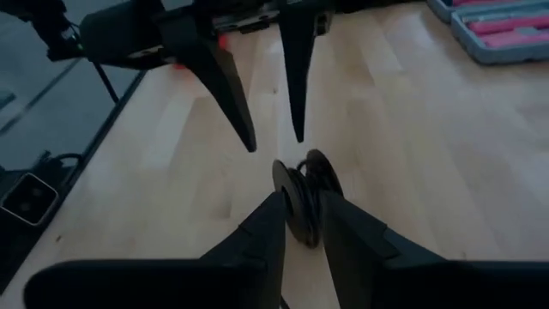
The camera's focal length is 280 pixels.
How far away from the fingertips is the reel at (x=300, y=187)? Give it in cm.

9.5 centimetres

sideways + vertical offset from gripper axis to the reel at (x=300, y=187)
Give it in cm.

0.7 centimetres to the right and 3.8 centimetres down

